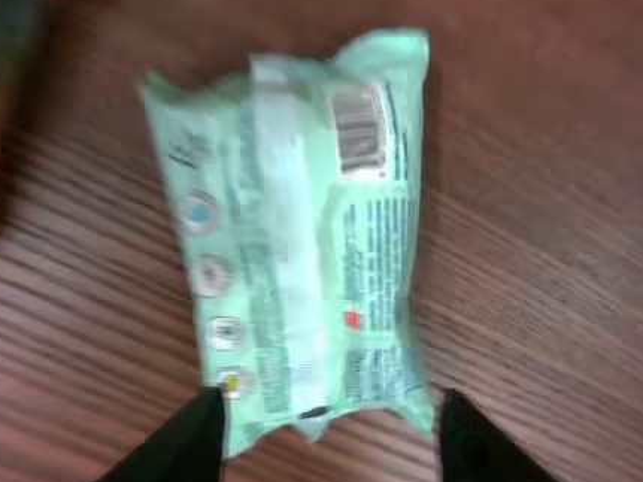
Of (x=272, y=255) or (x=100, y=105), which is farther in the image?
(x=100, y=105)

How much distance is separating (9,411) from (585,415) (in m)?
0.231

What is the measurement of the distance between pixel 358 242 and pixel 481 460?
2.98 inches

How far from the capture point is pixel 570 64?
0.152 m

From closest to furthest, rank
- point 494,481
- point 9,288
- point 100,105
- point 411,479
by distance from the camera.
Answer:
1. point 494,481
2. point 100,105
3. point 9,288
4. point 411,479

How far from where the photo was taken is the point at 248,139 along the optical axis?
12.8 centimetres

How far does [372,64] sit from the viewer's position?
13.5 cm

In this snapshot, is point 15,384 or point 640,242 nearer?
point 640,242

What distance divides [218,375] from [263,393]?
0.049 ft

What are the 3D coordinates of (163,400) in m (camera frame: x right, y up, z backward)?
(-0.062, -0.063, -0.192)

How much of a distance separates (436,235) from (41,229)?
140 mm

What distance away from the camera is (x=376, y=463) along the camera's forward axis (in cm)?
19.9

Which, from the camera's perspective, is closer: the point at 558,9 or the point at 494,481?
the point at 494,481

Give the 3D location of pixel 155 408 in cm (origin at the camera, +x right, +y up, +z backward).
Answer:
(-6.5, -6.6, -19.3)

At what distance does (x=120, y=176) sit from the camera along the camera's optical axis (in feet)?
0.543

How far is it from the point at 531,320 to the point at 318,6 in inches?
5.24

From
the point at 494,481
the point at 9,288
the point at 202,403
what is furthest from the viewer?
the point at 9,288

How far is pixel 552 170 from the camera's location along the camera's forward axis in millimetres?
163

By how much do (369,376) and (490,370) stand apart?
2.48 inches

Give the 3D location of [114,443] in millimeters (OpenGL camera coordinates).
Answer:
(-84, -83, -199)

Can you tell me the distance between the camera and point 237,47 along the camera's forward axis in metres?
0.152

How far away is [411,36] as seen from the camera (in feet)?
0.443

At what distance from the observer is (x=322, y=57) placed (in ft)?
0.502
